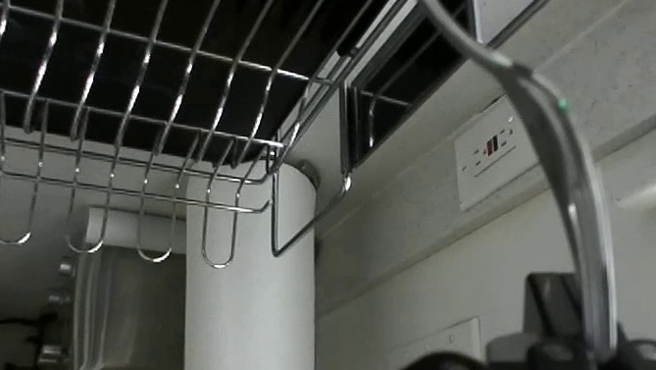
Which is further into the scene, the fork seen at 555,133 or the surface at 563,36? surface at 563,36
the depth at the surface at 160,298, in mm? 954
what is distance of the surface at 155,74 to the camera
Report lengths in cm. 48.8
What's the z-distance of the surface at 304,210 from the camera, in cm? 76.3
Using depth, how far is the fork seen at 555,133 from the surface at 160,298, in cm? 87.6
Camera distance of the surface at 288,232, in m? 0.715
